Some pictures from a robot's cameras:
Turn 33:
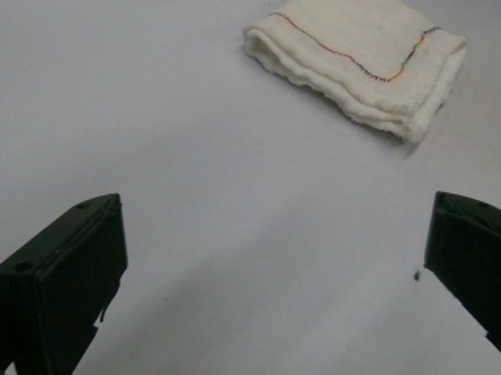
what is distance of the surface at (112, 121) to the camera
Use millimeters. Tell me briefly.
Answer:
The surface at (112, 121) is at a depth of 182 millimeters.
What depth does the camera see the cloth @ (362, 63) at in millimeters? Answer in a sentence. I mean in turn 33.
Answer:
Looking through the camera, the cloth @ (362, 63) is about 229 millimeters away.
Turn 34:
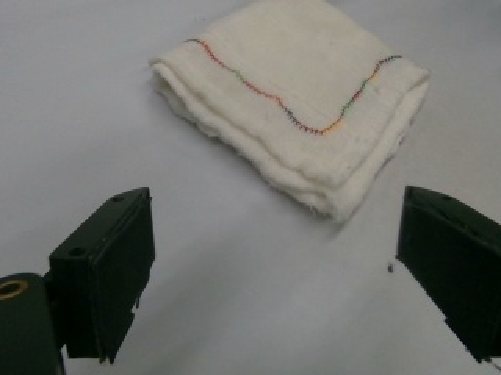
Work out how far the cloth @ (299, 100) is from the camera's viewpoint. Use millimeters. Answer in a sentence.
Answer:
Along the camera's viewing axis, the cloth @ (299, 100) is 192 millimeters out.
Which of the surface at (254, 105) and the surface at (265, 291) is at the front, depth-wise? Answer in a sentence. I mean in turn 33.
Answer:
Checking the surface at (254, 105) against the surface at (265, 291), the one with less depth is the surface at (265, 291).
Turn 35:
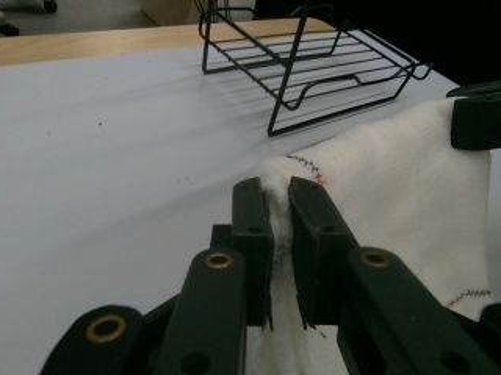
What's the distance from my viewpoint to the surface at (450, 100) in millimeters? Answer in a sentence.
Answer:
The distance from the camera to the surface at (450, 100) is 156 millimeters.
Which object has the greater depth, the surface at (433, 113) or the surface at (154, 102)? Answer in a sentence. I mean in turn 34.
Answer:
Of the surface at (433, 113) and the surface at (154, 102), the more distant from the viewpoint is the surface at (433, 113).
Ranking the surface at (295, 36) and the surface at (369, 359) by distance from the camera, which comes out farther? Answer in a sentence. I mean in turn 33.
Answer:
Measured from the camera, the farther of the surface at (295, 36) and the surface at (369, 359) is the surface at (295, 36).
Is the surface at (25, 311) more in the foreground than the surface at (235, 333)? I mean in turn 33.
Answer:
Yes
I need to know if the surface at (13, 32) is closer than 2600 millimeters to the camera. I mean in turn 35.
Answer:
Yes
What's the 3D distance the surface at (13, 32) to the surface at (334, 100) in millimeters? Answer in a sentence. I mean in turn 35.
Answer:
The real-world distance between the surface at (13, 32) and the surface at (334, 100) is approximately 1604 millimeters.
